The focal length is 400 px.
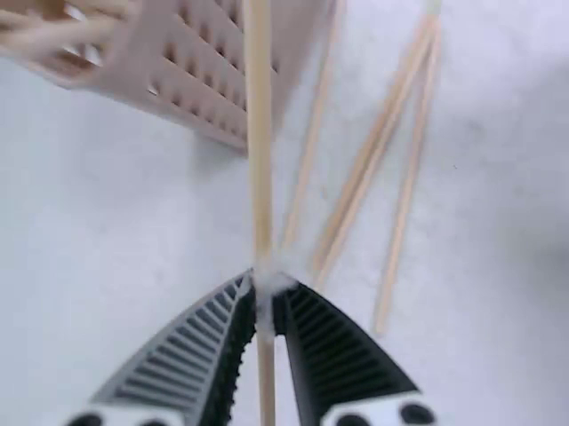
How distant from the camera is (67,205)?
12.85 inches

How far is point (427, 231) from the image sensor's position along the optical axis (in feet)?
0.83

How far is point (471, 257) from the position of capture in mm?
249

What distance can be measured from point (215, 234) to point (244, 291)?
0.558ft

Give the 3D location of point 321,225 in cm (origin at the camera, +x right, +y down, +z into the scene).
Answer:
(3.0, 1.1, 26.9)

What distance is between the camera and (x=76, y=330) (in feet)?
1.08

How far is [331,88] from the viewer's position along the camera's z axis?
258 millimetres

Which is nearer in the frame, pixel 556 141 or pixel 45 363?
pixel 556 141

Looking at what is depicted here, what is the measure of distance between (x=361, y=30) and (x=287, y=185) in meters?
0.11

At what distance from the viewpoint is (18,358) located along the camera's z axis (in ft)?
1.15

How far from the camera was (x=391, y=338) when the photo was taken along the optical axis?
10.34 inches

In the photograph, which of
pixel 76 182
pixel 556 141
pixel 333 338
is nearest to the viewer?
pixel 333 338

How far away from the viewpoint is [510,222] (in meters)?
0.24

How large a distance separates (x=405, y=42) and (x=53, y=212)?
0.958 ft

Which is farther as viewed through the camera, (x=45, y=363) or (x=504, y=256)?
(x=45, y=363)

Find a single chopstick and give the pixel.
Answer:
[259, 160]

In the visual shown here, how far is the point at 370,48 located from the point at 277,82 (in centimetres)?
6.0

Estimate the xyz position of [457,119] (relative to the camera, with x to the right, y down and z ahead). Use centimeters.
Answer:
(10.9, -5.4, 24.4)
